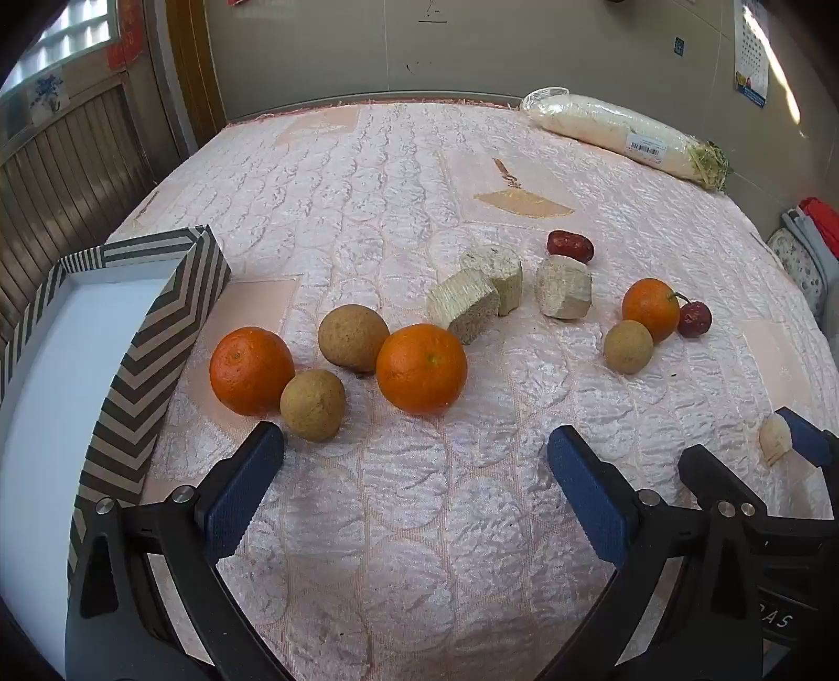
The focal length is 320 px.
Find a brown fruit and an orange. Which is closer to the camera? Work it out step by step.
Brown fruit: at (569, 244), depth ≈ 16.5 cm
Orange: at (420, 362), depth ≈ 10.3 cm
Comparison: 10.3 < 16.5
Closer: orange
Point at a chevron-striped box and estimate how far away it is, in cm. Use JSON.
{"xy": [152, 282], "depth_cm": 16.8}
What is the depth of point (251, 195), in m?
0.229
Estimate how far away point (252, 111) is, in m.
0.508
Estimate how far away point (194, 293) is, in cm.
13.6
